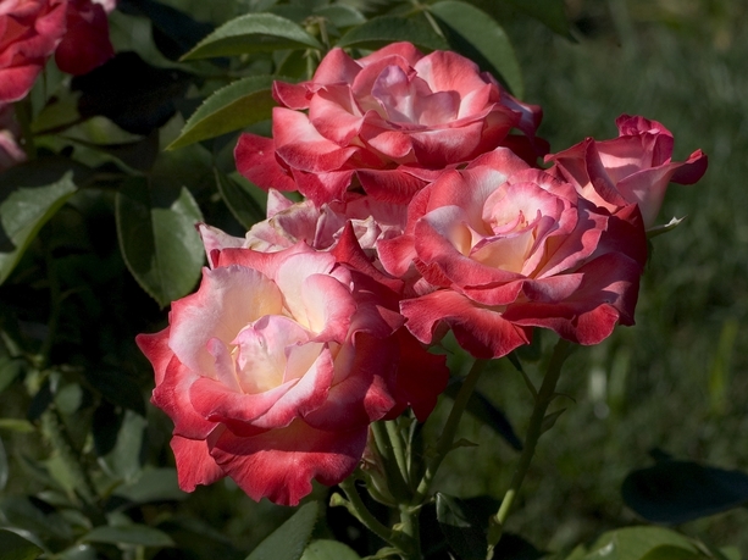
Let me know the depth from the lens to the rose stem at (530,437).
0.494m, roughly.
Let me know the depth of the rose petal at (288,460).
0.430m, roughly.
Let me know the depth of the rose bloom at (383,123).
0.476m, roughly.
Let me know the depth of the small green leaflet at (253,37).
0.551m, roughly.
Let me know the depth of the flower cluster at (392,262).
0.449m, roughly.
